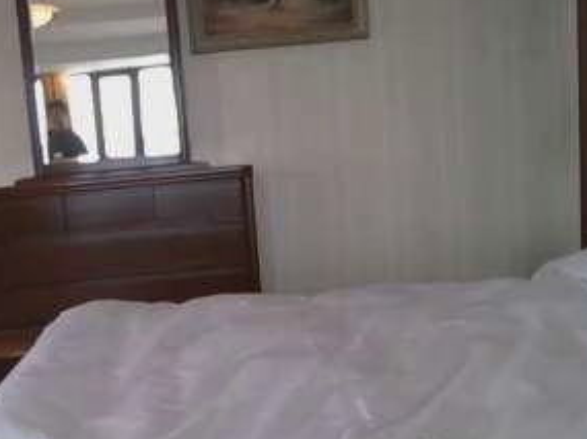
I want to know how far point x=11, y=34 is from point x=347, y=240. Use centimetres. 178.5
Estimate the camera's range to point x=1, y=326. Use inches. 124.2
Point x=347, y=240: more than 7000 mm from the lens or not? Nope
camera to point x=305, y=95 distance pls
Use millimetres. 3768
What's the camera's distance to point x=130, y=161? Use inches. 142.8
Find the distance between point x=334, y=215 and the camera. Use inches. 150.6
